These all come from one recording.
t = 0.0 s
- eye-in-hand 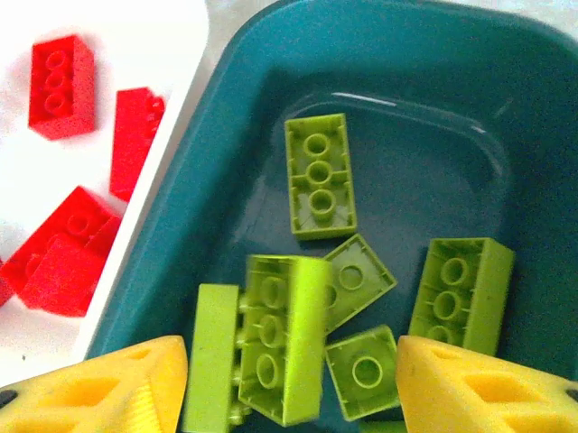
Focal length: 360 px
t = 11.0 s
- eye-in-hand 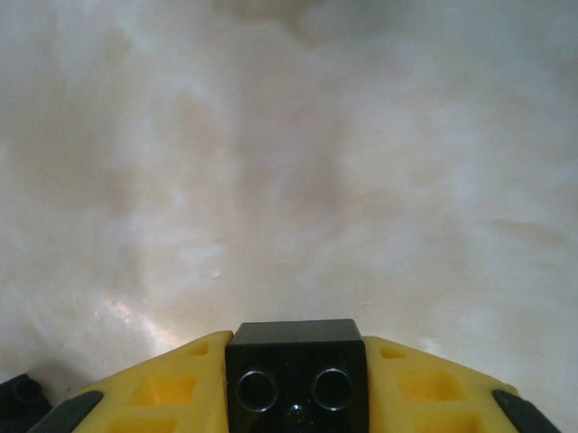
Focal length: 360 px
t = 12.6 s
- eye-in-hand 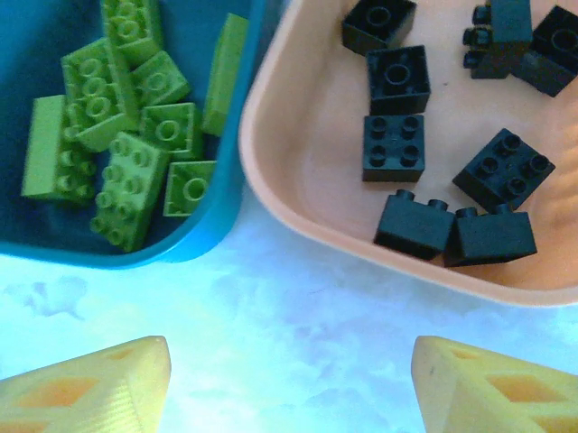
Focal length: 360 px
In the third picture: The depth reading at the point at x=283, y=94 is 0.17 m.
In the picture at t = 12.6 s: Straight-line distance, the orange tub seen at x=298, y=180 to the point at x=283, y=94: 0.05 m.
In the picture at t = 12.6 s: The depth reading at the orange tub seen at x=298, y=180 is 0.21 m.
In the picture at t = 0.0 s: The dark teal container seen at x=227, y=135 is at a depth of 0.17 m.
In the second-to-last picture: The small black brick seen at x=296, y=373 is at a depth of 0.08 m.
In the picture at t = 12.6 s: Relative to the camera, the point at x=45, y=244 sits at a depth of 0.20 m.
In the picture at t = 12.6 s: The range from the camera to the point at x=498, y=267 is 0.18 m.
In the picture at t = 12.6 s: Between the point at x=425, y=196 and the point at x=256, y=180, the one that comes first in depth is the point at x=256, y=180.
